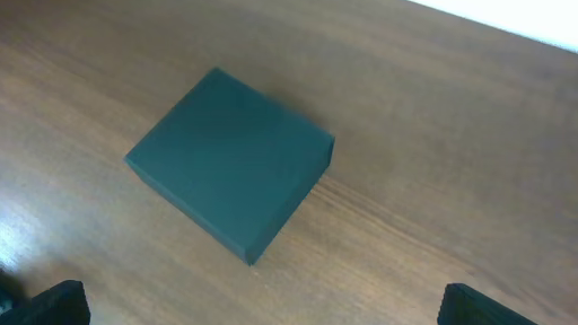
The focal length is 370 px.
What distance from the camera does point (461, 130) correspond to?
22.22 inches

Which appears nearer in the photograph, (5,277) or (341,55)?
(5,277)

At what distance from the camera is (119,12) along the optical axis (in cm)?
69.4

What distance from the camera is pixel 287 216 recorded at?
1.596ft

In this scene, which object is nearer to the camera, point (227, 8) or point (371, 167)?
point (371, 167)

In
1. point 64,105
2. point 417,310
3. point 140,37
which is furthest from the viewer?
point 140,37

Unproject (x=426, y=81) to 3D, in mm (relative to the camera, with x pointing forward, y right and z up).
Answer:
(605, 219, 130)

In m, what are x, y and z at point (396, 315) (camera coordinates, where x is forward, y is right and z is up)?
(0.452, 0.131, -0.186)

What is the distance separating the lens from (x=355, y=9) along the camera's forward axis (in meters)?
0.679

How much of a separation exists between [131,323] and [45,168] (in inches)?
11.22

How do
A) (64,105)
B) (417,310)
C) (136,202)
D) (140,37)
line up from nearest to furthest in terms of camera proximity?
(417,310), (136,202), (64,105), (140,37)

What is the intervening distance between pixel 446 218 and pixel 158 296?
39.6 cm

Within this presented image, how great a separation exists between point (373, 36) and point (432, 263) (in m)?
0.389

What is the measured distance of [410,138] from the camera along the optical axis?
1.837 ft

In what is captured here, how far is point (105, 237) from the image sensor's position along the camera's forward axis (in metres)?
0.498

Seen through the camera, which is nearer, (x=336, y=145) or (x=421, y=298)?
(x=421, y=298)

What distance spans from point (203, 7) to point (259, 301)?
0.544 meters

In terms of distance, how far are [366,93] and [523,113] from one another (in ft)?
0.767

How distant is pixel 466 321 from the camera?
86mm

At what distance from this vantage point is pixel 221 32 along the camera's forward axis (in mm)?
663

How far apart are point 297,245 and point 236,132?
0.170 m

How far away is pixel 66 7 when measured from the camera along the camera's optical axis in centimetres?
70.5

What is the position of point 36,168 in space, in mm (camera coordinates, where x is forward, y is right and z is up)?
(548, -399, -10)
